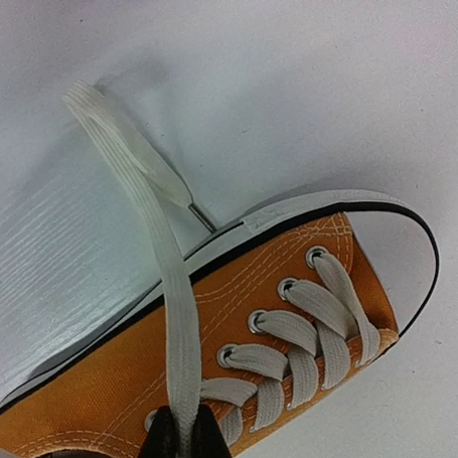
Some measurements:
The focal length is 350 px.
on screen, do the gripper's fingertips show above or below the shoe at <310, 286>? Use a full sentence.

The gripper's fingertips appear below the shoe at <310, 286> in the frame.

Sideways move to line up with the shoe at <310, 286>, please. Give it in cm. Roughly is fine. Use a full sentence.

To line the gripper up with the shoe at <310, 286>, it needs to move 5 cm right.

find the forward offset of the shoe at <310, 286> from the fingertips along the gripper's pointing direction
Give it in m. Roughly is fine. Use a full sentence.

Counting only the direction the gripper points, the shoe at <310, 286> is ahead of the jaw tips by 0.05 m.

